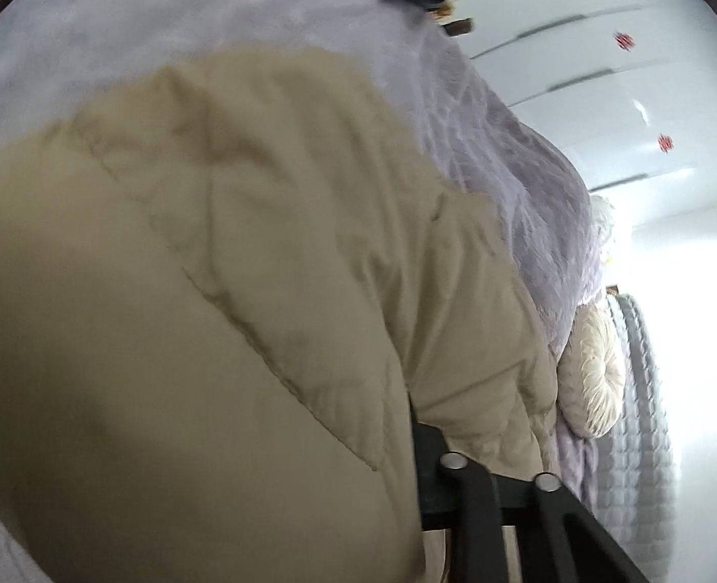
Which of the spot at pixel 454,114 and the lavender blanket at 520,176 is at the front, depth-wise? the spot at pixel 454,114
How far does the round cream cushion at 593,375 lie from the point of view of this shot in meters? 0.585 m
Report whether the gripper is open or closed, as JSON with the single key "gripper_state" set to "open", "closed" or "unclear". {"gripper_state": "unclear"}
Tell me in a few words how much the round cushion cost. Can't tell from the photo
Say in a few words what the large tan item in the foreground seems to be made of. Woven fabric, possibly cotton
